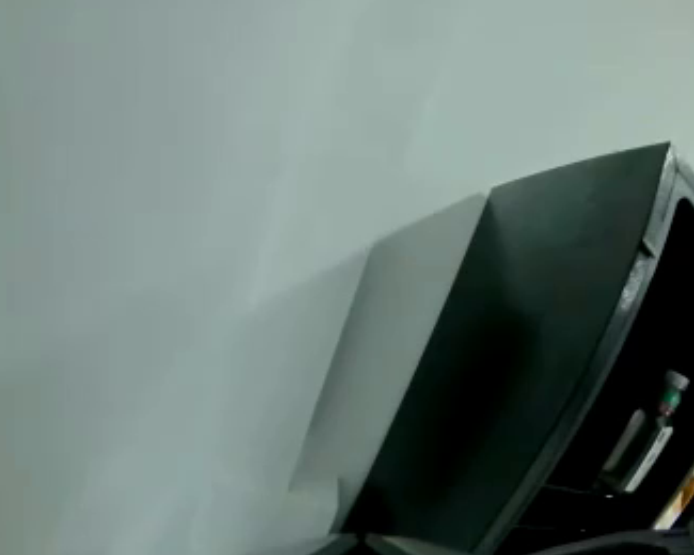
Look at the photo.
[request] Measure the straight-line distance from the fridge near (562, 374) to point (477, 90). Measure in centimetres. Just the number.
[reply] 53.2
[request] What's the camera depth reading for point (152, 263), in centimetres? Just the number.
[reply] 44.5
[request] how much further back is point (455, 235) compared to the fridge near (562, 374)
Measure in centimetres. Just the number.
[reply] 32.1
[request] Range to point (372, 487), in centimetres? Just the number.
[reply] 55.2
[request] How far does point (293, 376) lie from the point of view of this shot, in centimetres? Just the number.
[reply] 50.2
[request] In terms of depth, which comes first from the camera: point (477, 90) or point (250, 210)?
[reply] point (250, 210)
